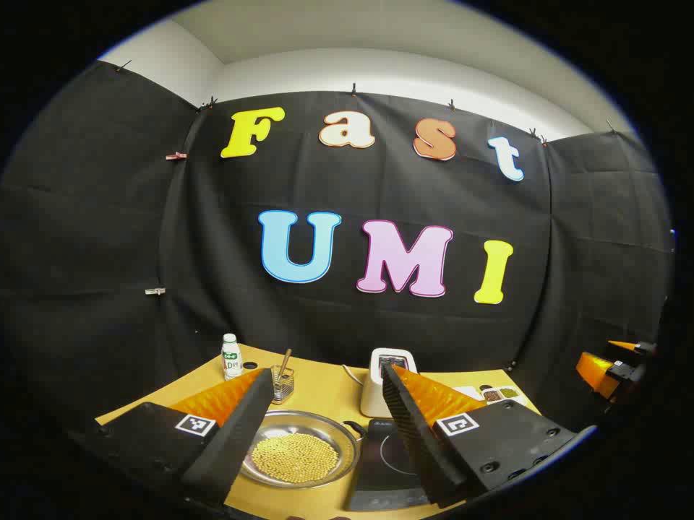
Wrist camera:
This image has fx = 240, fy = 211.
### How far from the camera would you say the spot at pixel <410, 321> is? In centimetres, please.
The spot at pixel <410, 321> sits about 90.2 centimetres away.

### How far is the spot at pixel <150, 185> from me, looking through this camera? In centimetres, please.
I'd estimate 76.1 centimetres.

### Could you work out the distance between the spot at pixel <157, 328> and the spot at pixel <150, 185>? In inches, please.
I get 31.5 inches.

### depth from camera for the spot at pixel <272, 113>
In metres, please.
The spot at pixel <272, 113> sits about 0.895 metres away.

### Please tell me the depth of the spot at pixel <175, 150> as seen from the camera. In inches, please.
The spot at pixel <175, 150> sits about 33.5 inches away.

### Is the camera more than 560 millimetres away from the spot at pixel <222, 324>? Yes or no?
Yes.

